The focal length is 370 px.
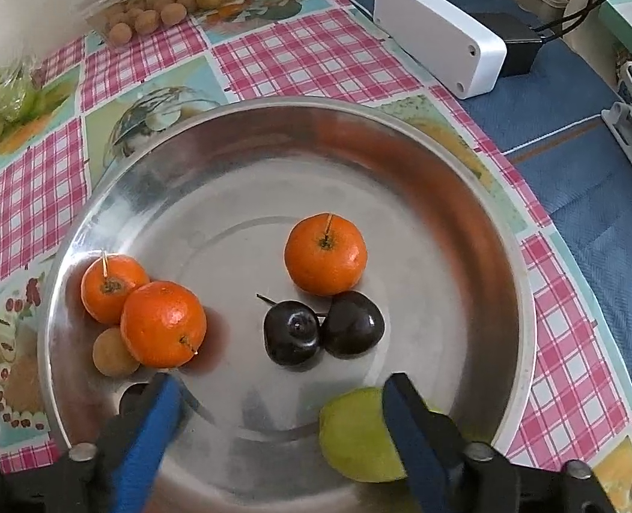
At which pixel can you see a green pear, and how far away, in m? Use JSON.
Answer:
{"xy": [354, 441], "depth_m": 0.122}

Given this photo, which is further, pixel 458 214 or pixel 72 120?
pixel 72 120

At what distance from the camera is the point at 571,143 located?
0.686 feet

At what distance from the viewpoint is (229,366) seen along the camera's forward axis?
0.167 meters

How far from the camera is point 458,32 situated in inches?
7.61

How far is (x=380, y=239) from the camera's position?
0.609ft

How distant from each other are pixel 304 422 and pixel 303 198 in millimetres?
115

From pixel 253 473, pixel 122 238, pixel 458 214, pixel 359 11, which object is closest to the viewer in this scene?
pixel 253 473

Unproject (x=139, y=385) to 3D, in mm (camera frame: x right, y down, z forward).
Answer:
(-83, 61, 152)

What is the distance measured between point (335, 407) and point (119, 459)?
8.7cm

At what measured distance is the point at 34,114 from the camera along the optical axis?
27.0cm

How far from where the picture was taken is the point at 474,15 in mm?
217

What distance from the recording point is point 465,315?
0.160 m

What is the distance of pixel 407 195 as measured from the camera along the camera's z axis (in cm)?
18.4

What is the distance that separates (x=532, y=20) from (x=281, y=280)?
0.375 m

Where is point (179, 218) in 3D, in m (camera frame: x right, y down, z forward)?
(-0.077, -0.023, 0.199)

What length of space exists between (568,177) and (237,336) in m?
0.226

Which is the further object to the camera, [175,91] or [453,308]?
[175,91]

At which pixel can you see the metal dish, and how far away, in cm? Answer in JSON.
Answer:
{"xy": [477, 244], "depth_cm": 15.8}
